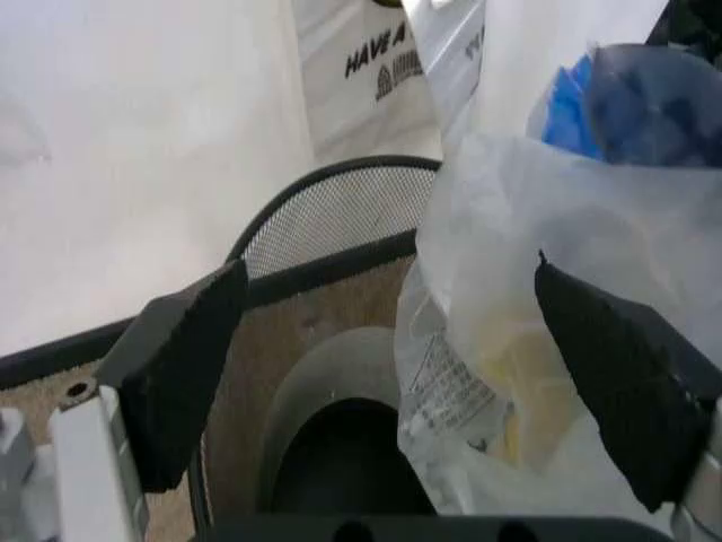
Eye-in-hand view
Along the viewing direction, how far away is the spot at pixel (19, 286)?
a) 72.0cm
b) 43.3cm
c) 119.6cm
b) 43.3cm
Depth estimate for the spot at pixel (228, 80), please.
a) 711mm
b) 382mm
b) 382mm
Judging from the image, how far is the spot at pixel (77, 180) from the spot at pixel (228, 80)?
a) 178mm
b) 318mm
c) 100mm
a) 178mm
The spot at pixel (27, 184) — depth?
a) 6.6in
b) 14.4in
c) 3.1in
b) 14.4in
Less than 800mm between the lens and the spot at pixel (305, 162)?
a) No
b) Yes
b) Yes
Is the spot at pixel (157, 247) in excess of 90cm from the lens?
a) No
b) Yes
a) No
